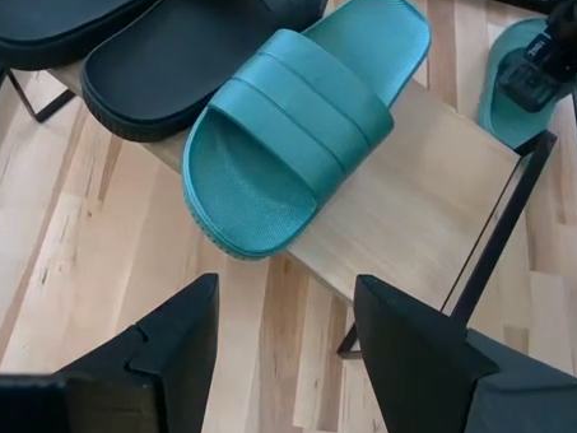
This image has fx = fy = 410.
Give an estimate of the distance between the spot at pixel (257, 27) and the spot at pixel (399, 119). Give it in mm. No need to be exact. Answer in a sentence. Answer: A straight line from the spot at pixel (257, 27) to the spot at pixel (399, 119) would be 136 mm long.
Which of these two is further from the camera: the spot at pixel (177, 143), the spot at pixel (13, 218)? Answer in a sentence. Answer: Between the spot at pixel (13, 218) and the spot at pixel (177, 143), the one that lies farther from the camera is the spot at pixel (13, 218).
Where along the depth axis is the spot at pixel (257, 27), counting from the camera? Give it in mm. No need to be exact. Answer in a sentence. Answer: From where the picture was taken, the spot at pixel (257, 27) is about 297 mm away.
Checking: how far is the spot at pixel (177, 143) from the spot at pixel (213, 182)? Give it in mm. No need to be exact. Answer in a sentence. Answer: From the spot at pixel (177, 143) to the spot at pixel (213, 182) it is 44 mm.
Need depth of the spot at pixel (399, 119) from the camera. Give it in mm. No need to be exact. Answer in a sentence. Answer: The distance from the camera to the spot at pixel (399, 119) is 348 mm.
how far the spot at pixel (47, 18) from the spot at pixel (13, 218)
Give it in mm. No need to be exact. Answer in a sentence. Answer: Taking depth into account, the spot at pixel (47, 18) and the spot at pixel (13, 218) are 208 mm apart.
